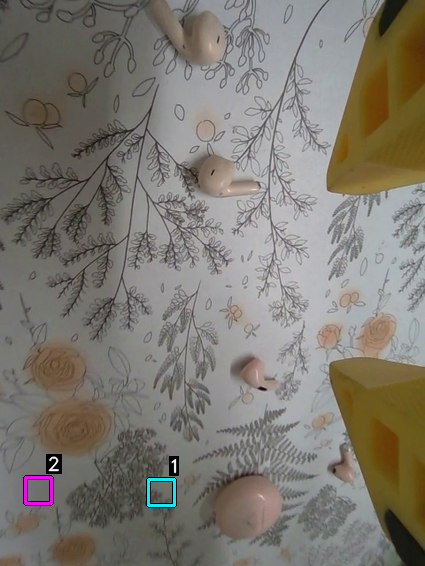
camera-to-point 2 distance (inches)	8.0
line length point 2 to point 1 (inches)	3.1
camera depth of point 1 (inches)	9.2
